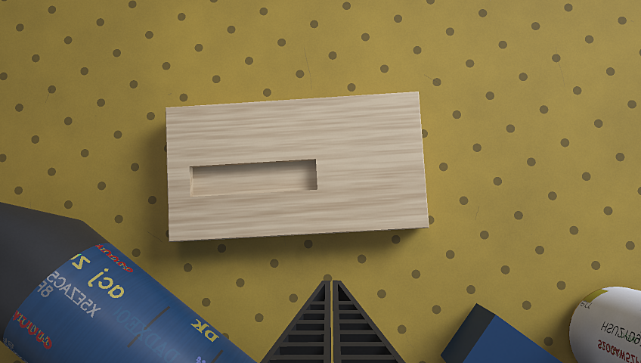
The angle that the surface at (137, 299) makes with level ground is 60 deg.
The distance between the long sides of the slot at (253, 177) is 0.017 m.
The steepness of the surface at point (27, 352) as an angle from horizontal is 31 deg.
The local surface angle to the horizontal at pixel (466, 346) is 90 deg.
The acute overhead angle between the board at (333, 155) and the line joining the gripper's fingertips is 3 deg.
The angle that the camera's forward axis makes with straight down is 5 deg.
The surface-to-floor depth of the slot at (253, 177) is 0.005 m.
